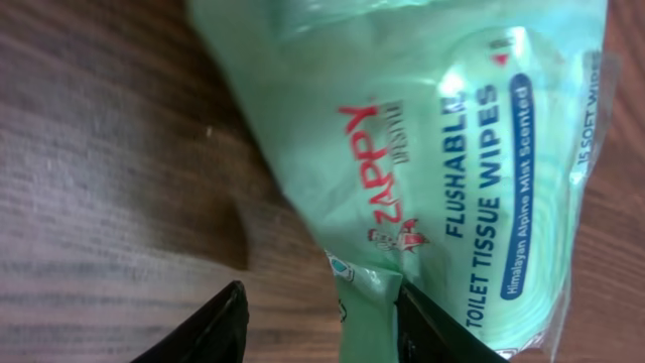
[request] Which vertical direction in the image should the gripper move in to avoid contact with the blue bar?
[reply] down
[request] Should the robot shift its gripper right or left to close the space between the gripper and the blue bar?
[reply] right
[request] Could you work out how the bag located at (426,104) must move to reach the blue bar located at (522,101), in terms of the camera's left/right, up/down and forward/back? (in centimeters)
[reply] 2.3 centimetres right, then 0.1 centimetres up, then 0.1 centimetres forward
